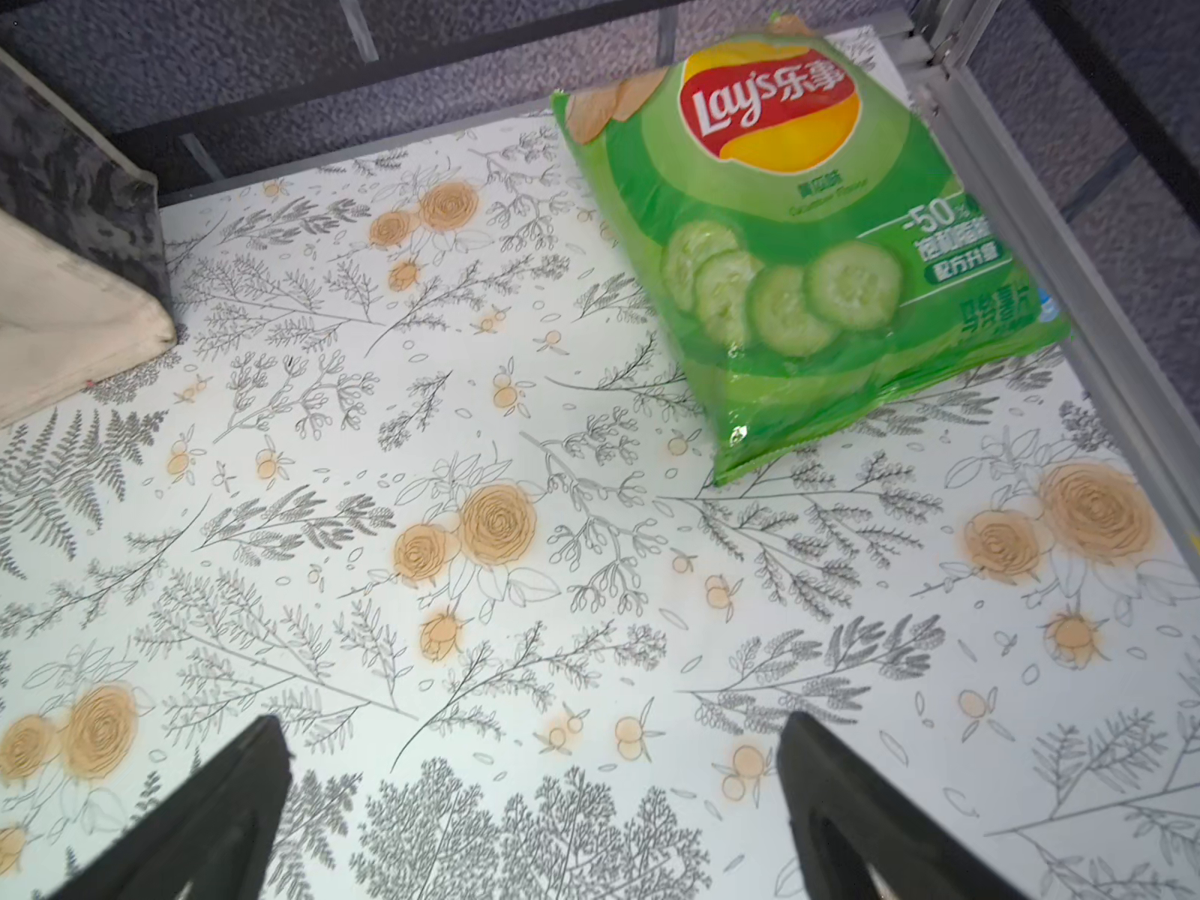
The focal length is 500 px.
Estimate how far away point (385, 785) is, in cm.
21.9
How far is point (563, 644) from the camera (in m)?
0.228
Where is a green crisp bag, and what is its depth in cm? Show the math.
Position in the image: (802, 258)
Edge pixels: (729, 40), (891, 399)
Size in pixels = √((891 − 729)² + (399 − 40)²) = 394 px
Real size ≈ 17.1 cm
Depth = focal length × real size ÷ size in pixels = 500 × 17.1 ÷ 394 = 21.7 cm
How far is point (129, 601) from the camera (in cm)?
26.7
